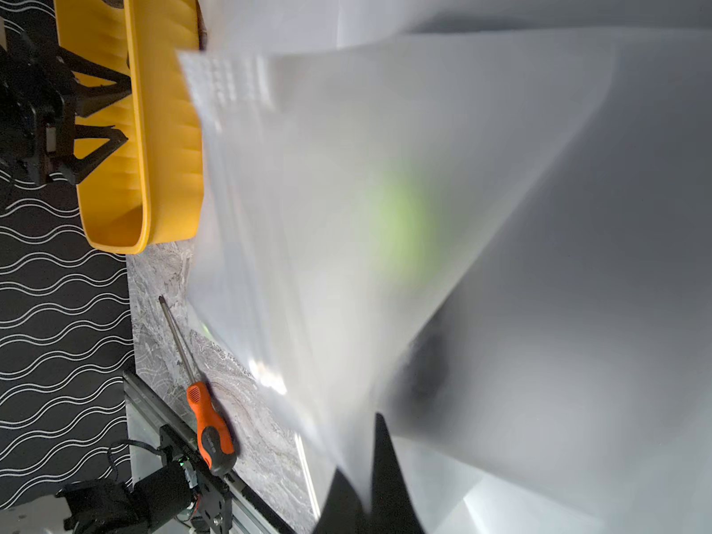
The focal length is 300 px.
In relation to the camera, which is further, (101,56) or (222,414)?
(101,56)

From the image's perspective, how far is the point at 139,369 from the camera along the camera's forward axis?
57.8 centimetres

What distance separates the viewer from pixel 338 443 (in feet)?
0.535

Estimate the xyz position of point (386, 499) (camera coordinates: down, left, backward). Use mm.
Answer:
(45, -7, -63)

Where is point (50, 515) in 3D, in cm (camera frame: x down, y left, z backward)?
(24.3, 31.9, -33.3)

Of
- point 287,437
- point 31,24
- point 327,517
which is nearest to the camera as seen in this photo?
point 327,517

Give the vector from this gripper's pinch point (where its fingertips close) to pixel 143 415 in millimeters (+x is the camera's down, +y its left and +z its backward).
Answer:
(206, 394, -478)

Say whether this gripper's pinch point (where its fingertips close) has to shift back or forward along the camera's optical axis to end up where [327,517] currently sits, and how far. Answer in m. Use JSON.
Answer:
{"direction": "back", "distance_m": 0.035}

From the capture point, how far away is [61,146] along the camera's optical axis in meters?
0.308

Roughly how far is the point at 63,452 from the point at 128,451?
0.334ft

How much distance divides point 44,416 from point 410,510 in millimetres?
766

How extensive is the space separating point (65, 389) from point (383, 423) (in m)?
0.735

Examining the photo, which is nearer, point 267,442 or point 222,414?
point 267,442

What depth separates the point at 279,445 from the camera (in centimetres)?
32.1

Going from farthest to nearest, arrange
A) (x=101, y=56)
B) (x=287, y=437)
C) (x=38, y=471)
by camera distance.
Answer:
1. (x=38, y=471)
2. (x=101, y=56)
3. (x=287, y=437)

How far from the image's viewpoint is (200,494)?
42.7 centimetres

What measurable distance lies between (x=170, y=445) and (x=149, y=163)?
0.414 m

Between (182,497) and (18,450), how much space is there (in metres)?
0.348

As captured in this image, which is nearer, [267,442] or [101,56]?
[267,442]

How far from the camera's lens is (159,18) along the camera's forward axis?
0.280 meters

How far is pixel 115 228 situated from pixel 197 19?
0.881ft

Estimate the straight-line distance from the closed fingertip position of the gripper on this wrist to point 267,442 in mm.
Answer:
289

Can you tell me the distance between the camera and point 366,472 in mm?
70

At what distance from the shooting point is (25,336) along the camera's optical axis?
52.2 centimetres

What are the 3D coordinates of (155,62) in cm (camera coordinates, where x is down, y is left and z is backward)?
(-17.4, 18.2, -27.7)

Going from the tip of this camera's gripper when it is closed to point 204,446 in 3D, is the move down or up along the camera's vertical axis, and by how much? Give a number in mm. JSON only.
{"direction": "down", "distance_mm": 145}

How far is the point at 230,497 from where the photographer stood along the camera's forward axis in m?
0.395
